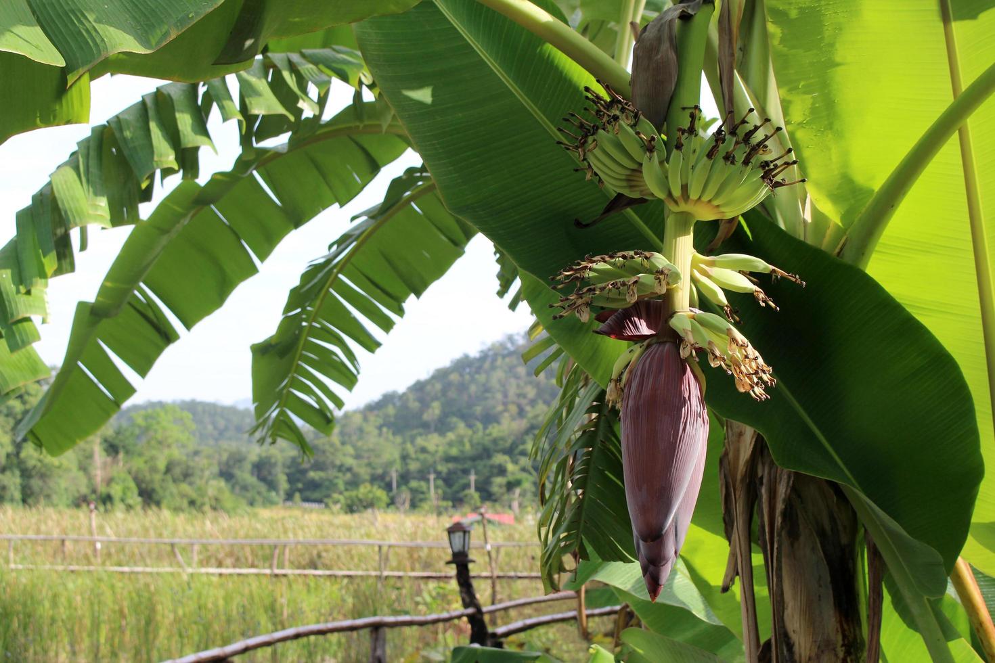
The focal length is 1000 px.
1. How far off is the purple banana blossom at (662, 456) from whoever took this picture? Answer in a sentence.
Its depth is about 0.88 m.
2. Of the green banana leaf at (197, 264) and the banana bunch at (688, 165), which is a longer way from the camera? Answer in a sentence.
I'd go with the green banana leaf.
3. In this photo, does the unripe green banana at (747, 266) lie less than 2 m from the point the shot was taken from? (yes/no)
Yes
